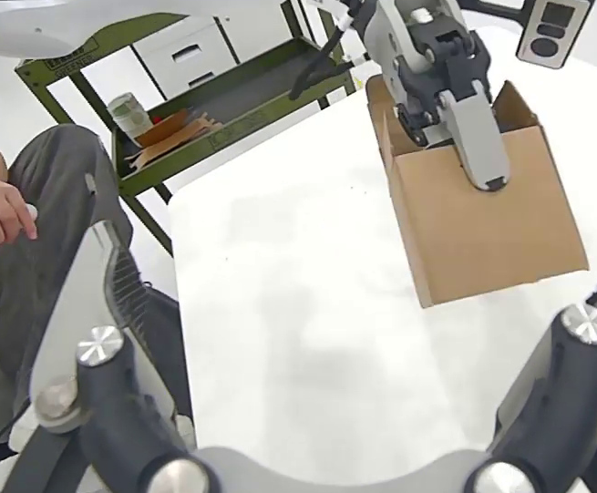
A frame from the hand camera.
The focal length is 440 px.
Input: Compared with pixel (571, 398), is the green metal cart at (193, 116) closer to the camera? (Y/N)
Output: N
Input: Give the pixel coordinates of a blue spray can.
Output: blue spray can not visible
